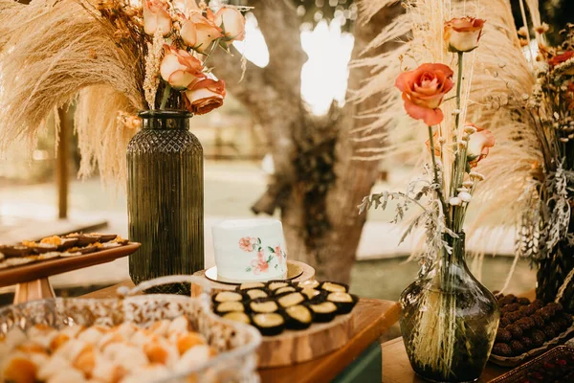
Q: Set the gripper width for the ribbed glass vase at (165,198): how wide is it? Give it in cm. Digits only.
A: 12.1
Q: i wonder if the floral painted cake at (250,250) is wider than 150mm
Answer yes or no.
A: No
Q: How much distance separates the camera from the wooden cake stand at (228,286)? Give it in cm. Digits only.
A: 112.8
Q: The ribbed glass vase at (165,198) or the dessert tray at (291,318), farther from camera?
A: ribbed glass vase
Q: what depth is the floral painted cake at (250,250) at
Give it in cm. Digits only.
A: 115.4
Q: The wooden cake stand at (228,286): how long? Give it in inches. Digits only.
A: 7.5
